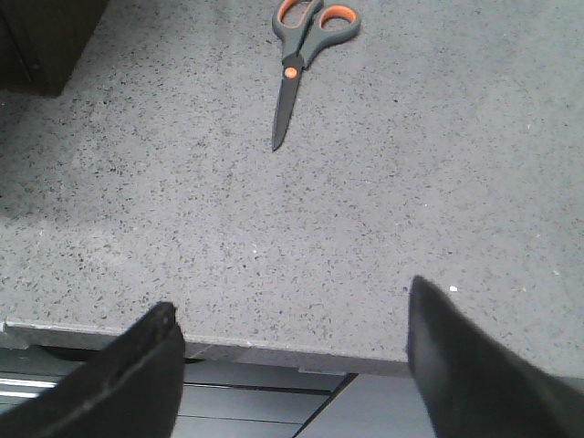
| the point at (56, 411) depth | 69 millimetres |
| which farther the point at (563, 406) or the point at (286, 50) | The point at (286, 50) |
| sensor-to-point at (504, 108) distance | 391 millimetres |
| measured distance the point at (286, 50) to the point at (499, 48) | 211 millimetres |
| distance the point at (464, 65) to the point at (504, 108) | 58 millimetres |
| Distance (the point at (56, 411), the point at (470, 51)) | 455 millimetres |
